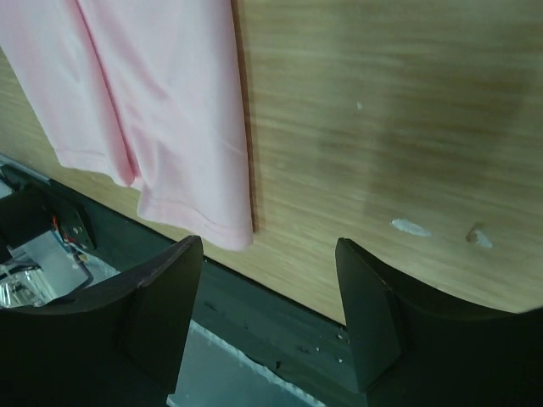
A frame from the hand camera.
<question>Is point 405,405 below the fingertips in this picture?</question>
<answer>Yes.</answer>
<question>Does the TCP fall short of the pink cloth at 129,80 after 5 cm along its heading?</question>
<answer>Yes.</answer>
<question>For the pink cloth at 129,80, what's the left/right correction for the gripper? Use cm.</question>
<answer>Left: 9.1 cm.</answer>
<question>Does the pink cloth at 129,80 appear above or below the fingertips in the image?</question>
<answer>Above.</answer>
